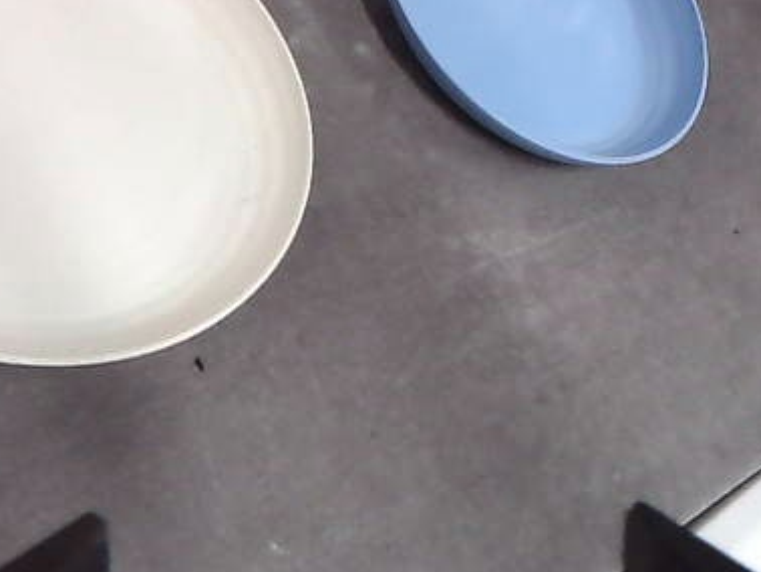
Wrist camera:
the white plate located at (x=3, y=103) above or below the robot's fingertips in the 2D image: above
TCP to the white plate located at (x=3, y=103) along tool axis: 0.236 meters
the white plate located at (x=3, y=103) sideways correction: left: 0.135 meters
